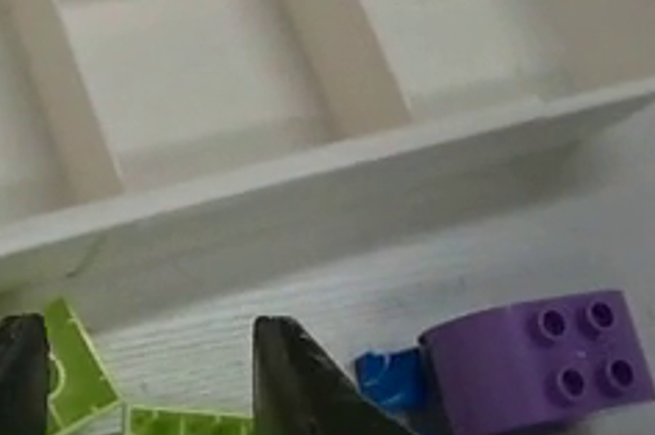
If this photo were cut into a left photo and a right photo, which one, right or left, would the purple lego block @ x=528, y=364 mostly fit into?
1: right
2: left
1
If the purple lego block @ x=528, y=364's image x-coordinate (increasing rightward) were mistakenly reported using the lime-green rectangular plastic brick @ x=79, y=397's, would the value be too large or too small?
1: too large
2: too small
2
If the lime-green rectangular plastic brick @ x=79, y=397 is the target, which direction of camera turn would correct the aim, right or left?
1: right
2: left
2
